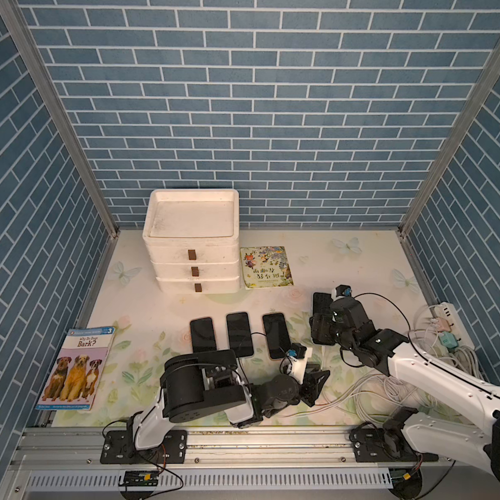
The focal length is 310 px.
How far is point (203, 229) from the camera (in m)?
0.895
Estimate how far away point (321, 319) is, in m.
0.773
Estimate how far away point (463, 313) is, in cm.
95.0
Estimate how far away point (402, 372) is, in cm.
56.1
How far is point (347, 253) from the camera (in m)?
1.164
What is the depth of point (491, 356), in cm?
84.6
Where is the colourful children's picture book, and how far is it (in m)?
(265, 266), 1.112 m
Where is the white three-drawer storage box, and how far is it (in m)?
(191, 237), 0.864 m
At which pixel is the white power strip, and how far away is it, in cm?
(447, 311), 97.9 cm
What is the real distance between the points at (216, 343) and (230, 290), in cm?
18.9
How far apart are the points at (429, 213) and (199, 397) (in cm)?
105.1
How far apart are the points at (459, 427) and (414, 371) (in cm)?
13.6
